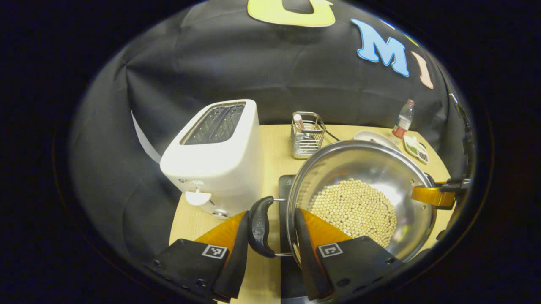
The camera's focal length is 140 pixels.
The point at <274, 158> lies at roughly 388 mm from the camera.
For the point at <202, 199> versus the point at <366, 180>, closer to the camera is the point at <202, 199>.
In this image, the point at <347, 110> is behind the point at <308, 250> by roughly 408 mm.
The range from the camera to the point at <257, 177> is 244 mm.
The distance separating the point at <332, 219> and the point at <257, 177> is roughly 156 mm.
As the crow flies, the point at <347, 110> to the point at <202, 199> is 591 mm.
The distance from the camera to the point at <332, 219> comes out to 172 mm.
